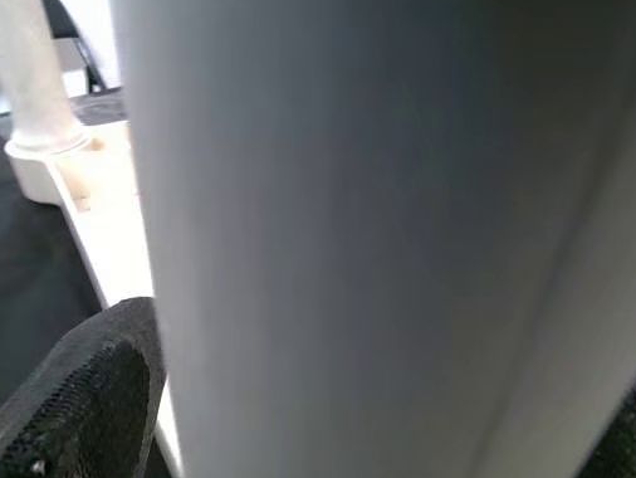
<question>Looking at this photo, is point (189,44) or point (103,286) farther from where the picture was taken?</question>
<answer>Point (103,286) lies farther out.</answer>
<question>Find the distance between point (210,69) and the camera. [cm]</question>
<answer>It's about 4.6 cm away.</answer>
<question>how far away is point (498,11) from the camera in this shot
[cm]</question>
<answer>Roughly 4.0 cm from the viewpoint.</answer>
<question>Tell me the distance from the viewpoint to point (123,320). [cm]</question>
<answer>That's 7.8 cm.</answer>
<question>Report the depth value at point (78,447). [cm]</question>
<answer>6.0 cm from the camera.</answer>
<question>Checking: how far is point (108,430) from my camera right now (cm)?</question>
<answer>Around 6.7 cm.</answer>
